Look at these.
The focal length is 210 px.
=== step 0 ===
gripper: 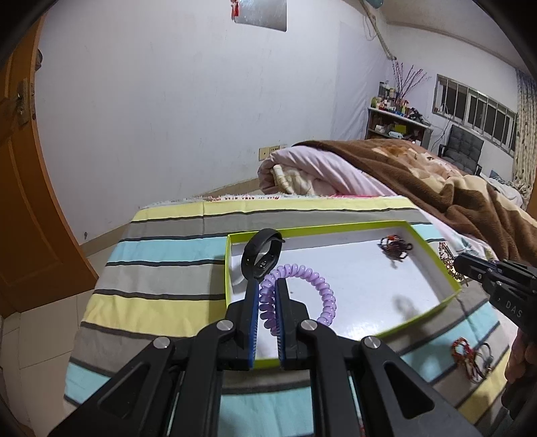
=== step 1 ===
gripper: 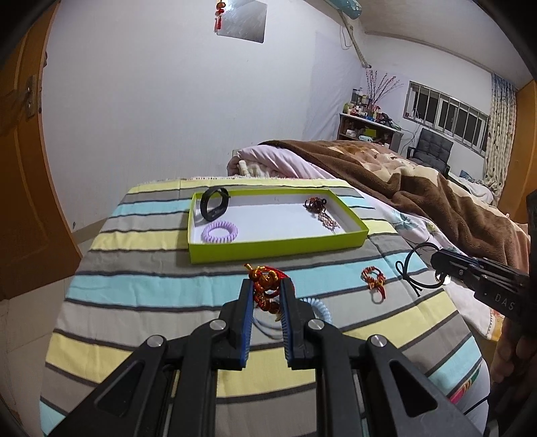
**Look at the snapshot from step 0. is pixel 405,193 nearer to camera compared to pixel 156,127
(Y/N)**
Y

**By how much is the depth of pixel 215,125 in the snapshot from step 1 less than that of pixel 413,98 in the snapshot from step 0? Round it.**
14 in

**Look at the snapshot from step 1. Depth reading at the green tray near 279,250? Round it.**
11 in

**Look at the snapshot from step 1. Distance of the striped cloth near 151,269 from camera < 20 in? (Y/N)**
Y

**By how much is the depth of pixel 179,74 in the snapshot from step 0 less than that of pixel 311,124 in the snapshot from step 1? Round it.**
44 in

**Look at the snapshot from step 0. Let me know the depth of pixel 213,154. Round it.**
46 in

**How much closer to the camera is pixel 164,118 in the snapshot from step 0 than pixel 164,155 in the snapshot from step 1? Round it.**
10 in

